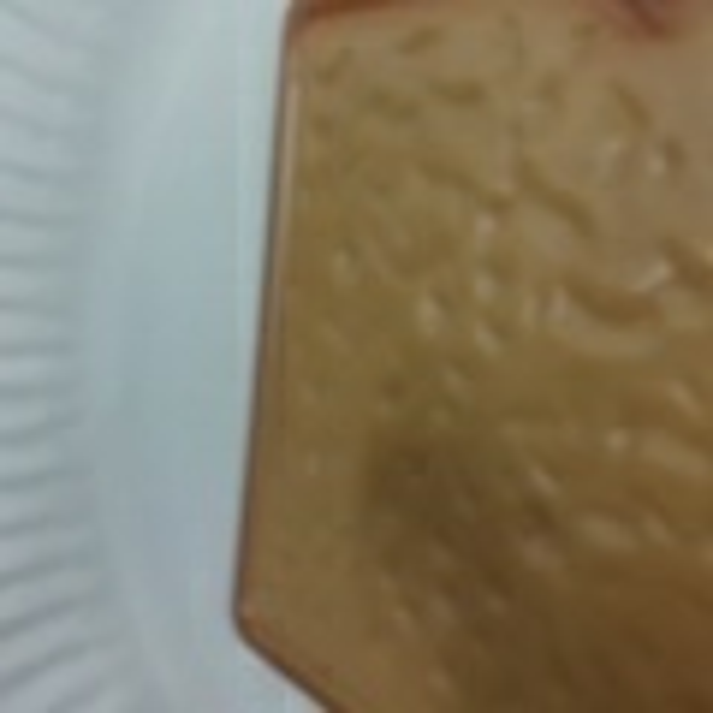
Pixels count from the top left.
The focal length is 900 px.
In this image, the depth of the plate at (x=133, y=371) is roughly 0.154 m.
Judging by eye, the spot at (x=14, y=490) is 0.161 m from the camera.
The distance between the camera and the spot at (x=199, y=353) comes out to 0.147 m.
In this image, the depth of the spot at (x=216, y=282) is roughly 0.144 m.
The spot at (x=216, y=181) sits 0.142 m from the camera.
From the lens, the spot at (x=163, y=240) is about 0.149 m away.
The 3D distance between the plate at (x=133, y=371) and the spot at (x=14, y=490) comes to 0.031 m.
